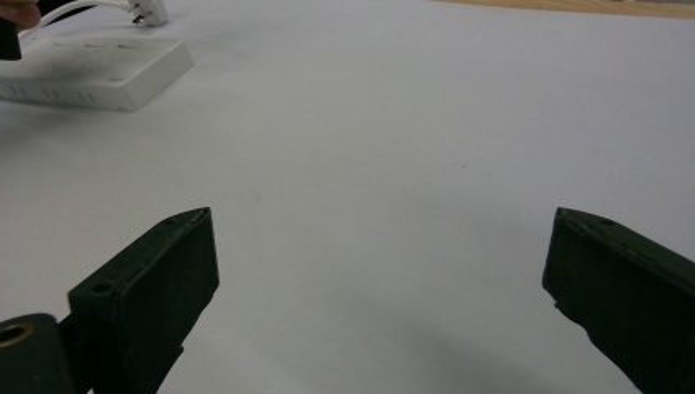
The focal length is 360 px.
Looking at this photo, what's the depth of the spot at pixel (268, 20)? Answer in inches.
16.0

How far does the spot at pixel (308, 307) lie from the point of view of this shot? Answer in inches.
6.0

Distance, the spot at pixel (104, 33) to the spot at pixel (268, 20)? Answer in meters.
0.227

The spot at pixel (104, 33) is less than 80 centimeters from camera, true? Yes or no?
yes

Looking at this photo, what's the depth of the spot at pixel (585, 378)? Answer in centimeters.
12.1

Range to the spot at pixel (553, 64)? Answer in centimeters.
26.2

